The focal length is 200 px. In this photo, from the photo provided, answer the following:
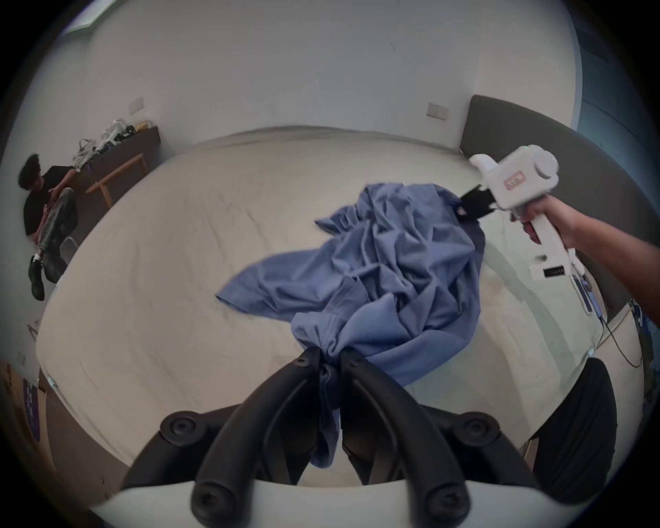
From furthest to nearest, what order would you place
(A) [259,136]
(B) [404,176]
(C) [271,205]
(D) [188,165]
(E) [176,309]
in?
(A) [259,136]
(D) [188,165]
(B) [404,176]
(C) [271,205]
(E) [176,309]

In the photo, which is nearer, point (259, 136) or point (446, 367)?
point (446, 367)

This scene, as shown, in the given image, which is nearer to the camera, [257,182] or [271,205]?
[271,205]

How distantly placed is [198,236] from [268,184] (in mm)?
229

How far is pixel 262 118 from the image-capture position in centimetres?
96.9

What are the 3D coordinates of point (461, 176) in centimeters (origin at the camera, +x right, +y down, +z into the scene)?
(56.3, -37.9, 65.8)

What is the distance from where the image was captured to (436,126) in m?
1.042

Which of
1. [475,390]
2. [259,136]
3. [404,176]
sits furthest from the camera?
[259,136]

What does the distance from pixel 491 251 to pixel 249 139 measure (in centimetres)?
114.0

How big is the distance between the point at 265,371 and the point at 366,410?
152mm

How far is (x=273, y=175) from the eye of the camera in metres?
0.502

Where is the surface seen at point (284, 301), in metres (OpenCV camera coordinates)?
(-0.053, 0.044, 0.222)

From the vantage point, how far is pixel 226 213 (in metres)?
0.364

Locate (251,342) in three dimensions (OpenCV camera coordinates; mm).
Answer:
(-89, 88, 199)

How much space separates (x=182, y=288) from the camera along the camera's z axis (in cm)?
23.7

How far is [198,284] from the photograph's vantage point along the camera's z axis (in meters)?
0.245

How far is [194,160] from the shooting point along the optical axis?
68.1cm

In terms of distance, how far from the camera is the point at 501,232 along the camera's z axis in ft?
1.281

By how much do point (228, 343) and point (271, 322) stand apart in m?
0.057

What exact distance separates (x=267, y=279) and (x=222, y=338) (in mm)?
93

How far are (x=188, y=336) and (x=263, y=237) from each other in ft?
0.645

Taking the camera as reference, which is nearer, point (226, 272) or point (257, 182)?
point (226, 272)

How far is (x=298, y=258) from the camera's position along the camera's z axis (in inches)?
10.51
